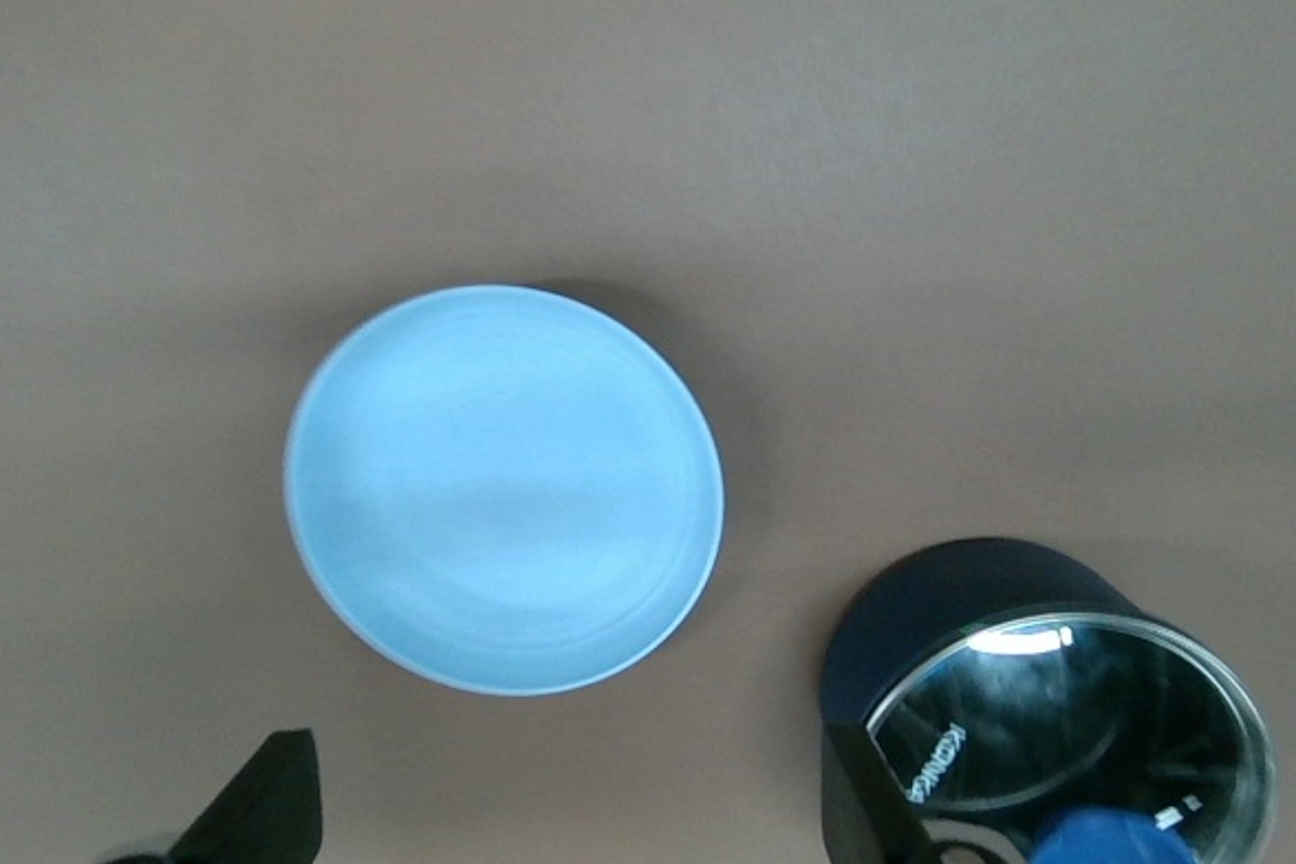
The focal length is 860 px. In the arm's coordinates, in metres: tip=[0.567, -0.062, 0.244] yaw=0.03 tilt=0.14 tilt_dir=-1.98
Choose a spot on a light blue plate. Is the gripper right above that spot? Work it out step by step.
Light blue plate: pixel (505, 492)
Spot straight below the gripper: (629, 431)
Error right in the image ≈ -0.061 m
Error up in the image ≈ -0.031 m
Image right, in the arm's axes = (cos(yaw), sin(yaw)) = (cos(0.03), sin(0.03)) = (1.000, 0.030)
Image up, in the arm's axes = (-sin(yaw), cos(yaw)) = (-0.030, 1.000)
Move = error right * image right + error up * image up = -0.061 * (1.000, 0.030) + (-0.031) * (-0.030, 1.000) = (-0.060, -0.033) m
Target = tip + move = (0.567, -0.062) + (-0.060, -0.033) = (0.507, -0.095) m
Distance to move = sqrt((-0.060)^2 + (-0.033)^2) = 0.068 m
Lined up (within 0.02 m)? 0.068 >= 0.02, so no
